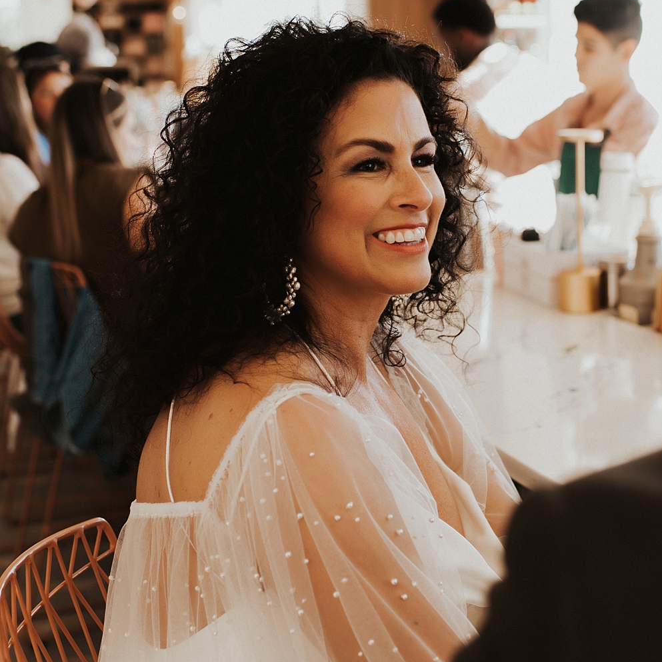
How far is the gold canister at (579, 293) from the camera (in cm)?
288.3
